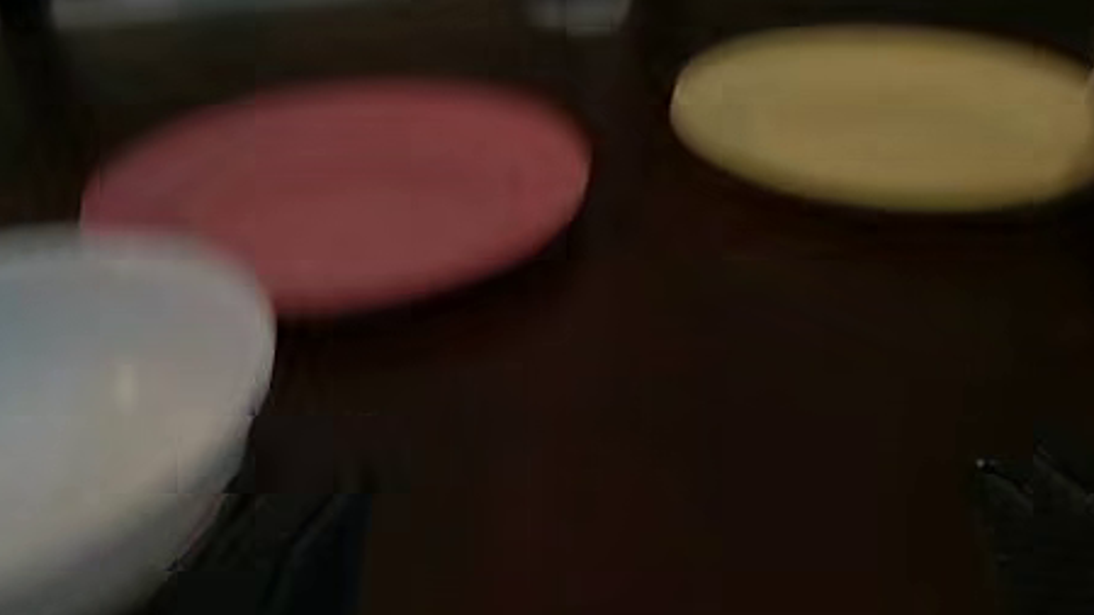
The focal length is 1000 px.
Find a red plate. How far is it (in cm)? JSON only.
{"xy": [368, 195], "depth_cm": 44.3}
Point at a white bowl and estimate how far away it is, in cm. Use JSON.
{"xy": [23, 407], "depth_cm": 28.2}
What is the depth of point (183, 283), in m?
0.285
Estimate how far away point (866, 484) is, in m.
0.276
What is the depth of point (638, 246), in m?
0.395
